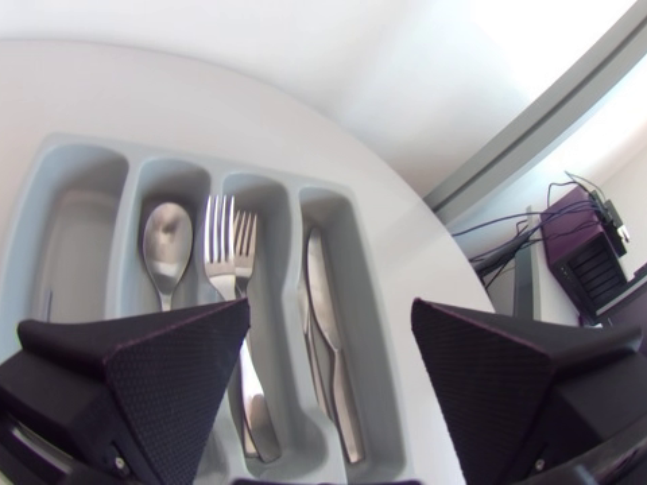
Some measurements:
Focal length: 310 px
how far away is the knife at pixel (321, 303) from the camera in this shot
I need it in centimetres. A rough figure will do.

around 27 cm

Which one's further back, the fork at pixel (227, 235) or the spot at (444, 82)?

the spot at (444, 82)

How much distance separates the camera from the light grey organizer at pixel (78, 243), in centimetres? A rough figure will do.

around 18 cm

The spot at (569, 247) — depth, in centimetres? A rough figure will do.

around 61 cm

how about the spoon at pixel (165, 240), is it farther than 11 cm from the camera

yep

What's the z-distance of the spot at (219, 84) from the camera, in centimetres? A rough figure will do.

around 37 cm

